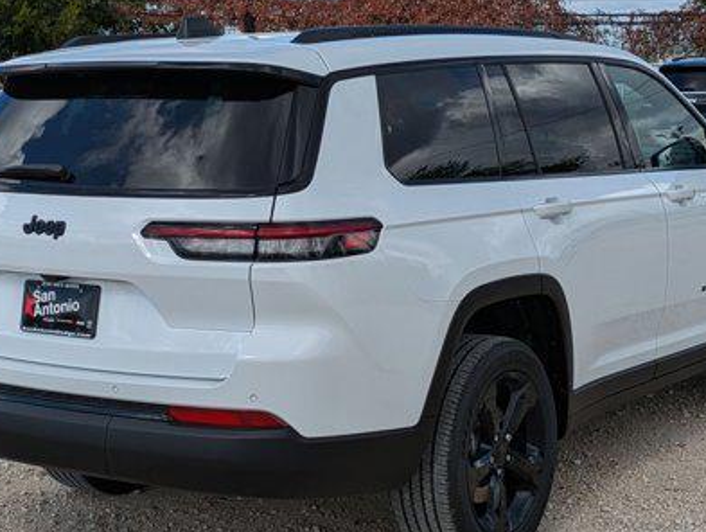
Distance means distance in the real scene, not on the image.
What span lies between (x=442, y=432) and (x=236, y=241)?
0.92 m

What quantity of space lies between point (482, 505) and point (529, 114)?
1.38 m

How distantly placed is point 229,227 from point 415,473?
100 cm

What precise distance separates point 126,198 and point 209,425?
69 cm

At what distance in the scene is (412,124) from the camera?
419 cm

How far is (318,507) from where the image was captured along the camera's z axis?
504 cm

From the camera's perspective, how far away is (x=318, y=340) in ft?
12.3

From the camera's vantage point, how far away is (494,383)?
4315mm

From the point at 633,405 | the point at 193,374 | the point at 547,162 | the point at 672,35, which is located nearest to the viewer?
the point at 193,374

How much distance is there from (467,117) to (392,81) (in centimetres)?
38

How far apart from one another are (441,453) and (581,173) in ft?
4.29

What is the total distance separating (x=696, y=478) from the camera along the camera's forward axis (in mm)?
5302

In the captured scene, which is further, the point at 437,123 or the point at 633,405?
the point at 633,405

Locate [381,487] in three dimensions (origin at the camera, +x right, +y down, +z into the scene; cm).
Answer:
(8, 66, 399)

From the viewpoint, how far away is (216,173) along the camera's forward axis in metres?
3.82

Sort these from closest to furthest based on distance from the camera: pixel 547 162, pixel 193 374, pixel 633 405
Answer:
1. pixel 193 374
2. pixel 547 162
3. pixel 633 405

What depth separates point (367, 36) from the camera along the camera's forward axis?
14.2ft

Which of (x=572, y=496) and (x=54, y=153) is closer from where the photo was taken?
(x=54, y=153)

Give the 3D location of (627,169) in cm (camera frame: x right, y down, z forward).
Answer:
(105, -37, 516)

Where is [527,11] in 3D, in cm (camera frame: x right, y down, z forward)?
(341, -497, 2631)

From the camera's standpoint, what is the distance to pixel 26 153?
13.8 ft

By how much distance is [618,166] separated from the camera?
16.8ft

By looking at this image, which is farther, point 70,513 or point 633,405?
point 633,405
